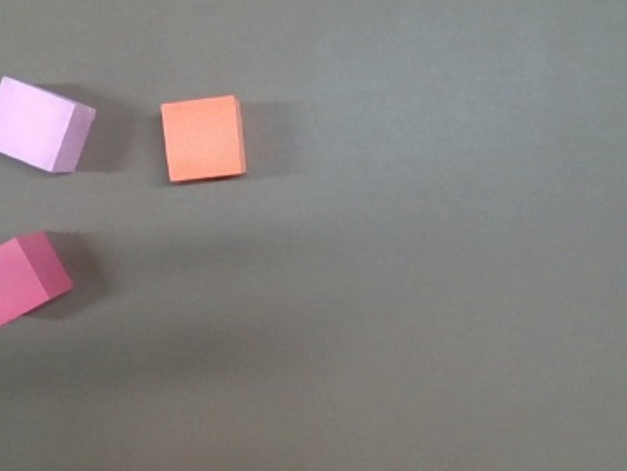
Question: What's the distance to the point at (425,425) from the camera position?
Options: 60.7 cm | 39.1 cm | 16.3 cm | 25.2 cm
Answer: 60.7 cm

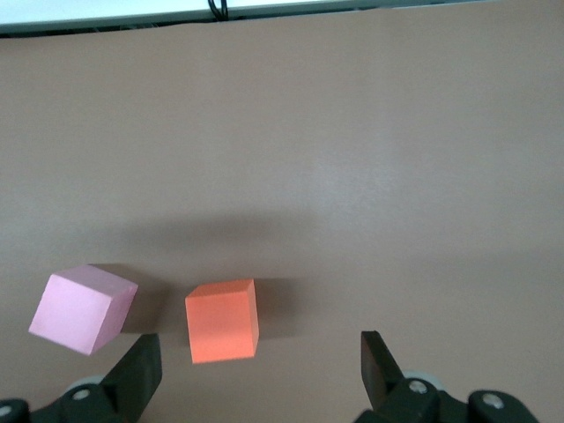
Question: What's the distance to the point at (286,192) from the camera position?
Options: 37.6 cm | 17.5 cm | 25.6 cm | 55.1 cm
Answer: 37.6 cm

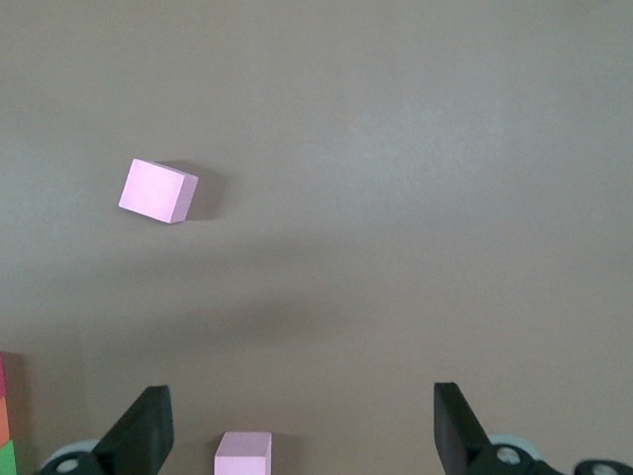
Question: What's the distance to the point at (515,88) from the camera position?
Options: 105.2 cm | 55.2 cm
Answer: 55.2 cm

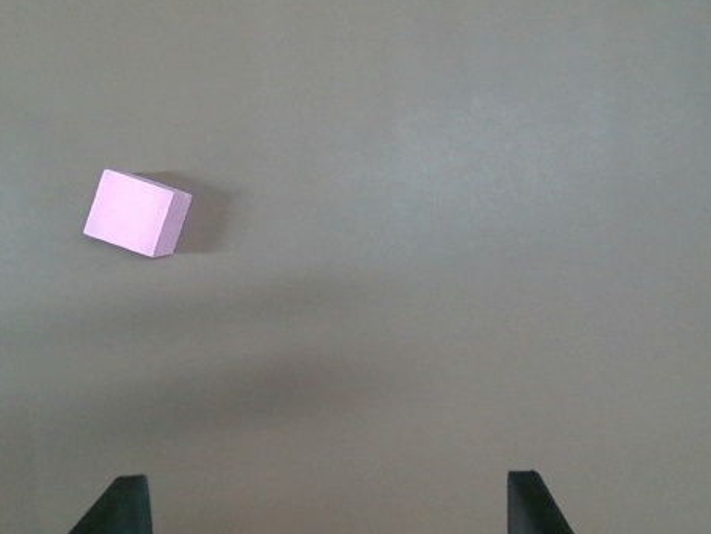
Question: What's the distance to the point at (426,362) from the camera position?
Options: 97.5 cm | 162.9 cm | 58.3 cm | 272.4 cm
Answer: 58.3 cm

